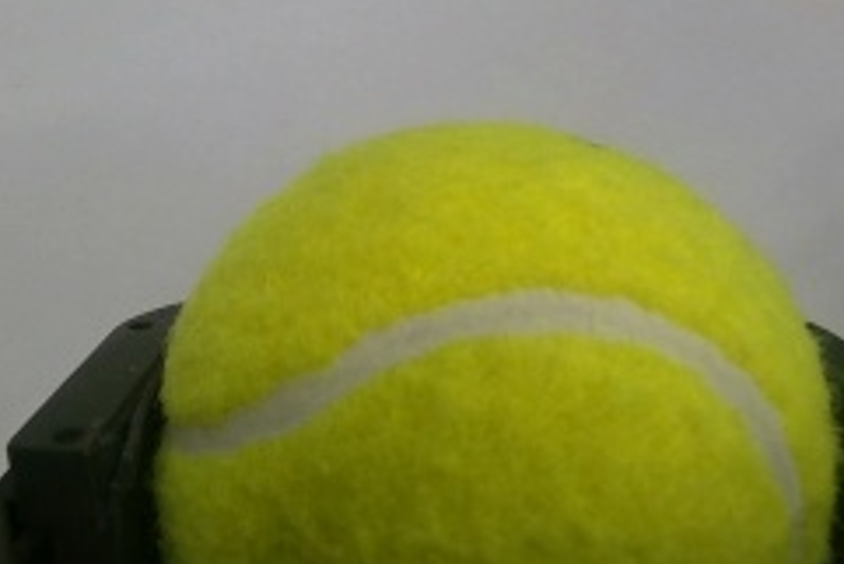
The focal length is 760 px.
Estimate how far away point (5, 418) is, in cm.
20.6
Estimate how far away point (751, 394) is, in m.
0.063
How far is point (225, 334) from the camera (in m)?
0.068
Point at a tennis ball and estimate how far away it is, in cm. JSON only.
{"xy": [499, 467], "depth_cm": 5.8}
